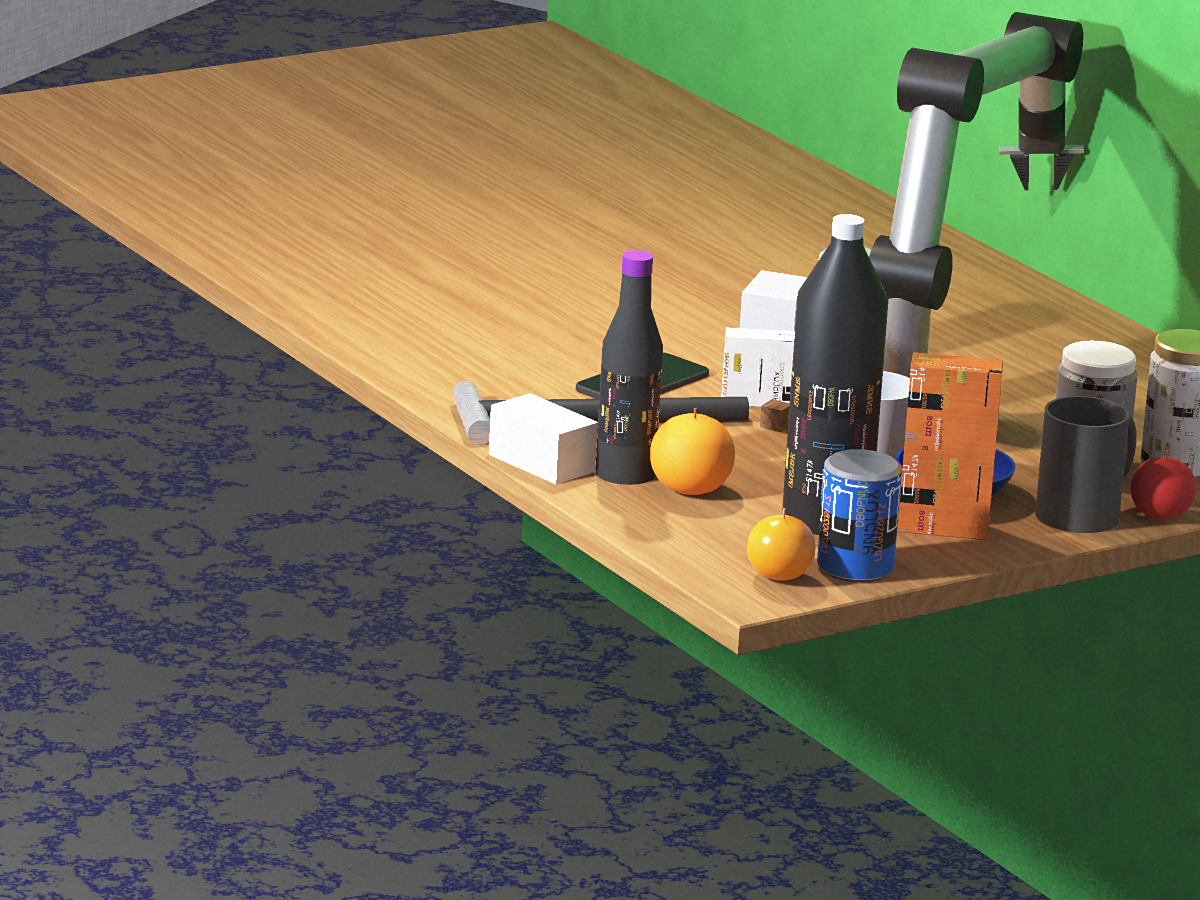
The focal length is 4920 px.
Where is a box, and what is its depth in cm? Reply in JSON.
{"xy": [758, 365], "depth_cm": 508.7}
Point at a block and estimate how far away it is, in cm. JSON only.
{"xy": [543, 438], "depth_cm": 487.8}
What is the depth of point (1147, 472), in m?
4.851
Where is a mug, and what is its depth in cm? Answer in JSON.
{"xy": [1084, 463], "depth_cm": 480.5}
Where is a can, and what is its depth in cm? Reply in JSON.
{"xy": [859, 515], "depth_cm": 466.0}
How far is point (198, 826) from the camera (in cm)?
577.6
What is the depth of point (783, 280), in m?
5.212
